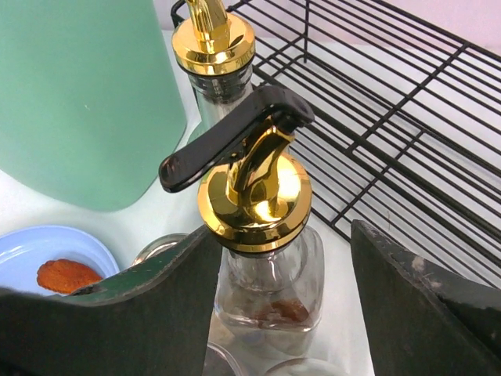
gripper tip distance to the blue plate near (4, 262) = 14.4 inches
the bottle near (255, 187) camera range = 3.7 inches
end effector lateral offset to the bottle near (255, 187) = 0.3 inches left
